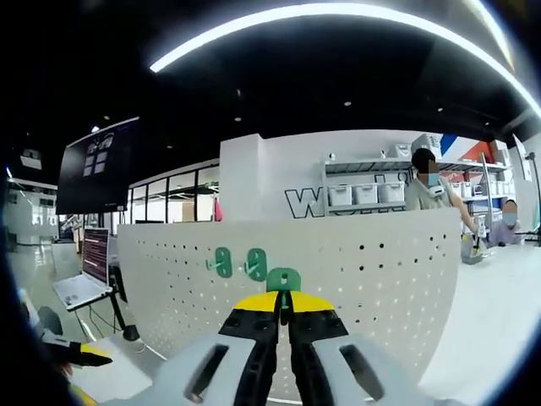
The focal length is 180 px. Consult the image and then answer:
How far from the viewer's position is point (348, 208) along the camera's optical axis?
1990 mm

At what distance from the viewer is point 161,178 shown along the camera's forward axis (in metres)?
4.136

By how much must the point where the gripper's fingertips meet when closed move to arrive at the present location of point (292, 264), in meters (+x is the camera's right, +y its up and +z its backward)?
(0.004, -0.013, -0.082)

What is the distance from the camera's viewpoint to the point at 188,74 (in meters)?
1.499

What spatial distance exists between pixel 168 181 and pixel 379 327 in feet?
16.515

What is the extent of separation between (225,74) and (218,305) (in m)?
2.325

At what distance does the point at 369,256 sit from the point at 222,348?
0.623 feet

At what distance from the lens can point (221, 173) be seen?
2.839 meters

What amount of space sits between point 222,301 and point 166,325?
0.198m

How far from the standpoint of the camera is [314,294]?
0.660 feet

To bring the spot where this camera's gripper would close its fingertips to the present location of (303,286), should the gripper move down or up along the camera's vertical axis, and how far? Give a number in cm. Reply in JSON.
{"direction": "down", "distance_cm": 4.1}

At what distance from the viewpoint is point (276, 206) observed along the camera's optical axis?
2779mm

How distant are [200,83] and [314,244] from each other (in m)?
2.417

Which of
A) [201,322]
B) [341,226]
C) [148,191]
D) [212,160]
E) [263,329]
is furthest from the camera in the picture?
[148,191]

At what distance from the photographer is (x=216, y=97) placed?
2.019 meters

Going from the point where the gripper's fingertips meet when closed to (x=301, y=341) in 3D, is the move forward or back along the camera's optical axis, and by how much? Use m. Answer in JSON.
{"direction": "back", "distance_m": 0.070}

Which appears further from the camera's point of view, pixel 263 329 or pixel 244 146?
pixel 244 146

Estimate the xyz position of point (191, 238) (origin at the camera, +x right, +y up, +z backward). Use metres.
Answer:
(-0.134, -0.046, -0.248)

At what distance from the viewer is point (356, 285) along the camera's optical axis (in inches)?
7.46

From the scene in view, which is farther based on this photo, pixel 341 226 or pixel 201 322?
pixel 201 322

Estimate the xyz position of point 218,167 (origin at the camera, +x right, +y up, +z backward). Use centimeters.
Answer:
(-131.0, 87.7, -364.8)

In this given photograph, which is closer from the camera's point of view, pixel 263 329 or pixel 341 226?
pixel 263 329

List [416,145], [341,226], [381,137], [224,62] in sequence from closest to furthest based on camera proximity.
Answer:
[341,226] < [224,62] < [416,145] < [381,137]

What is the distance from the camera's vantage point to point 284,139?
2.849 m

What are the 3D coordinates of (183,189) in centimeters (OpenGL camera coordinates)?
(-234.9, 43.5, -391.8)

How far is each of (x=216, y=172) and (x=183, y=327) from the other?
373.4 centimetres

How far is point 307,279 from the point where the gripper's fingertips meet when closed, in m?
0.086
